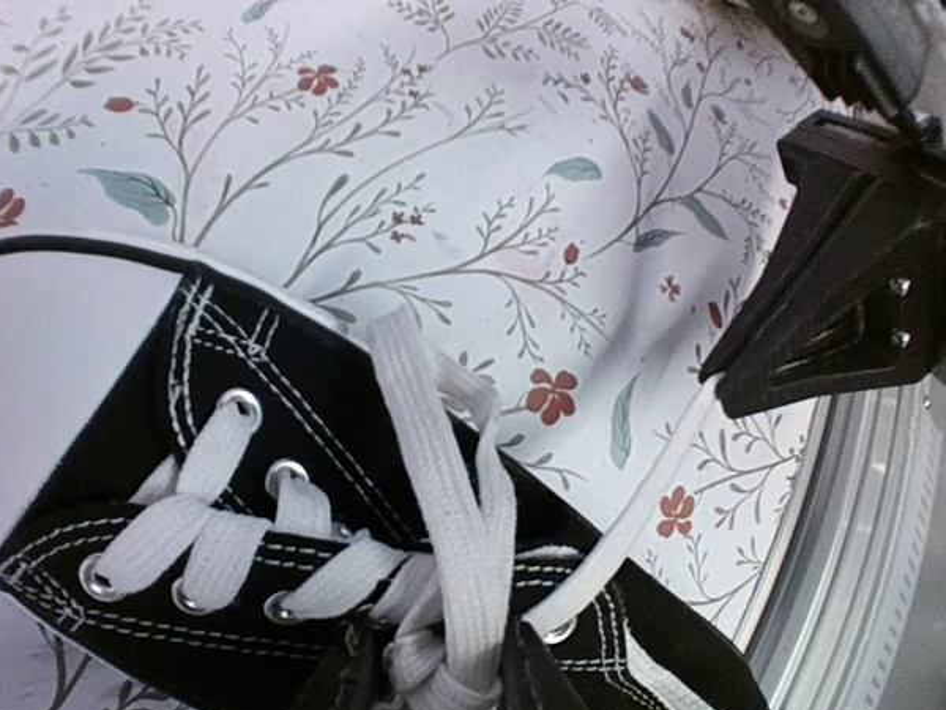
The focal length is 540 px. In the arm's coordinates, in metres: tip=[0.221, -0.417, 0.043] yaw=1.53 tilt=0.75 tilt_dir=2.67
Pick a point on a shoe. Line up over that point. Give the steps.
Shoe: at (237, 497)
Going straight down, the gripper lands at: (438, 643)
Gap right in the picture ≈ -0.037 m
Gap up in the picture ≈ 0.028 m
Picture right, in the arm's axes = (cos(yaw), sin(yaw)) = (cos(1.53), sin(1.53)) = (0.041, 0.999)
Picture up, in the arm's axes = (-sin(yaw), cos(yaw)) = (-0.999, 0.041)
Move = gap right × picture right + gap up × picture up = -0.037 × (0.041, 0.999) + 0.028 × (-0.999, 0.041) = (-0.029, -0.036) m
Goal = tip + move = (0.221, -0.417) + (-0.029, -0.036) = (0.192, -0.453) m
Distance to move = √((-0.029)² + (-0.036)²) = 0.046 m
Already lined up (within 0.02 m)? 0.046 ≥ 0.02, so no
